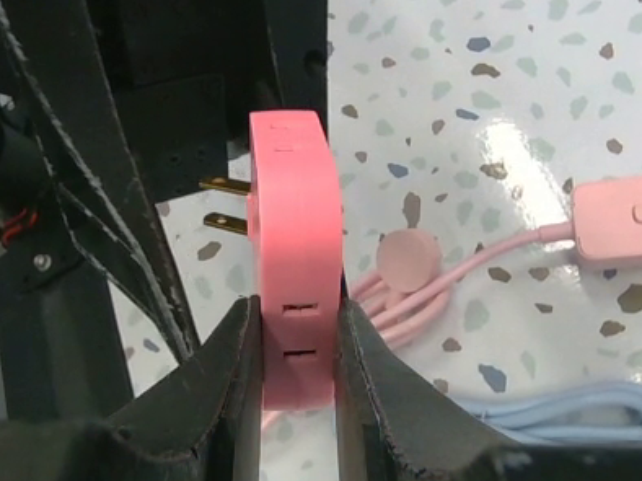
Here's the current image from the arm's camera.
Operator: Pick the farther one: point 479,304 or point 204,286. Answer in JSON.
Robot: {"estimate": "point 204,286"}
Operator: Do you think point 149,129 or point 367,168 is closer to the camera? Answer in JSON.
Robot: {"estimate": "point 149,129"}
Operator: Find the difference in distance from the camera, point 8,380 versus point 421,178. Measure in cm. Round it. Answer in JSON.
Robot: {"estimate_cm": 7}
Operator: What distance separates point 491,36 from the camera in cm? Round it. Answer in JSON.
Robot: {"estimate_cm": 44}
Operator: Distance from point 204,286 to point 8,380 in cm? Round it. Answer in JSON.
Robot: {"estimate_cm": 18}
